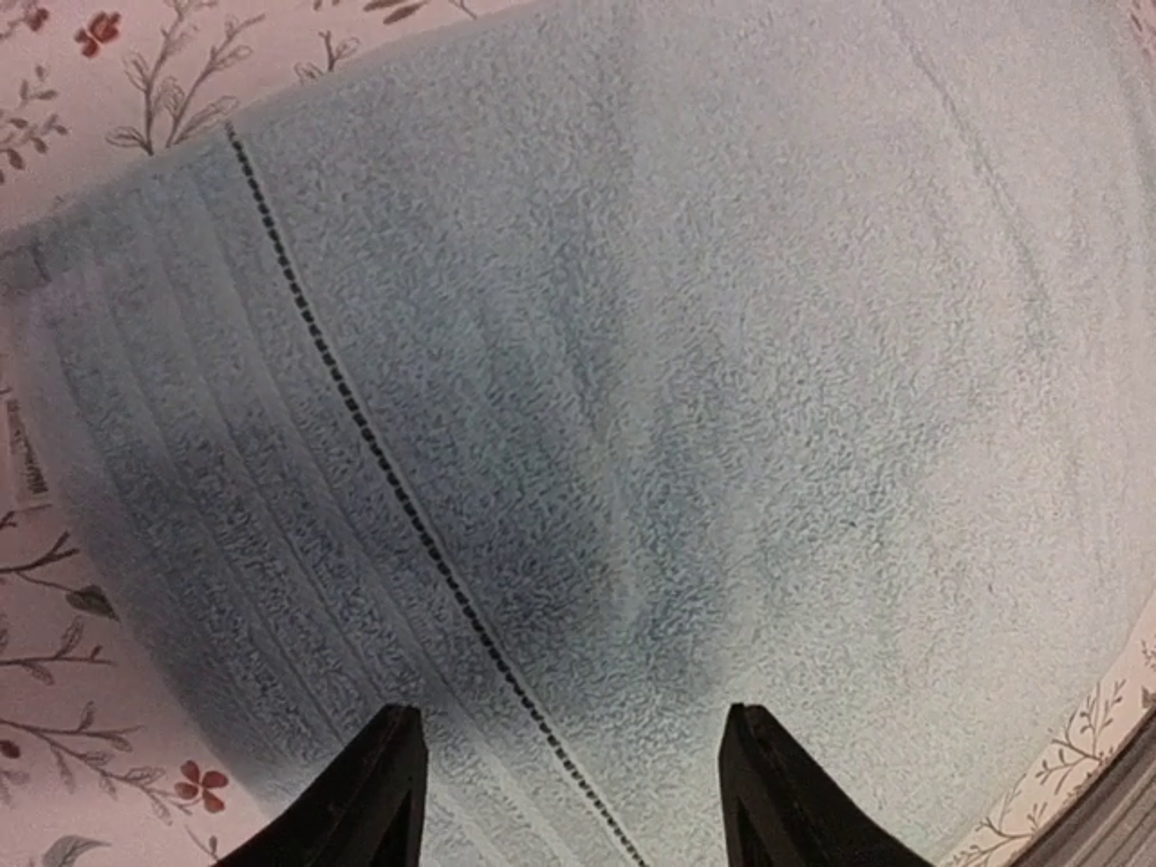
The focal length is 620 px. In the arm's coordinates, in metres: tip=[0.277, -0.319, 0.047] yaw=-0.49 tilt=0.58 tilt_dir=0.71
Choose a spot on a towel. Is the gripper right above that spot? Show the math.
Towel: at (591, 374)
Where the gripper would land: (533, 666)
Error right in the picture ≈ 0.014 m
Error up in the picture ≈ 0.067 m
Picture right, in the arm's axes = (cos(yaw), sin(yaw)) = (cos(-0.49), sin(-0.49)) = (0.882, -0.471)
Picture up, in the arm's axes = (-sin(yaw), cos(yaw)) = (0.471, 0.882)
Move = error right × picture right + error up × picture up = 0.014 × (0.882, -0.471) + 0.067 × (0.471, 0.882) = (0.044, 0.052) m
Goal = tip + move = (0.277, -0.319) + (0.044, 0.052) = (0.321, -0.267) m
Distance to move = √(0.044² + 0.052²) = 0.068 m
Lined up (within 0.02 m)? 0.068 ≥ 0.02, so no
